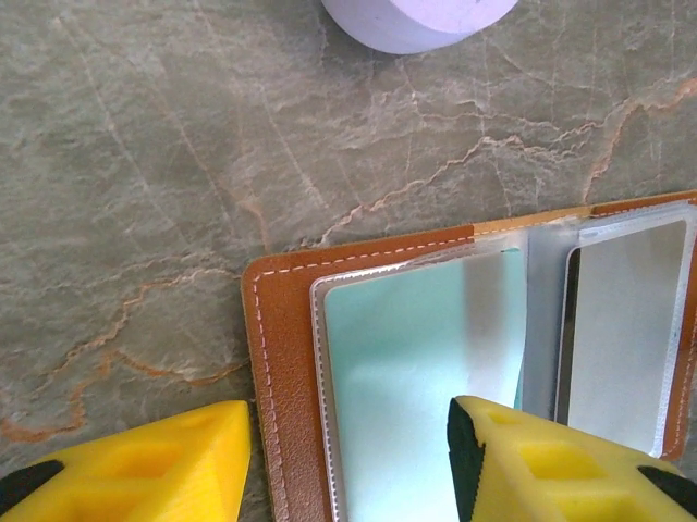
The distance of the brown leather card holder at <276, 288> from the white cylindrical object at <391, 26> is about 5.3 centimetres.
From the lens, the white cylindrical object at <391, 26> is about 7.3 centimetres away.
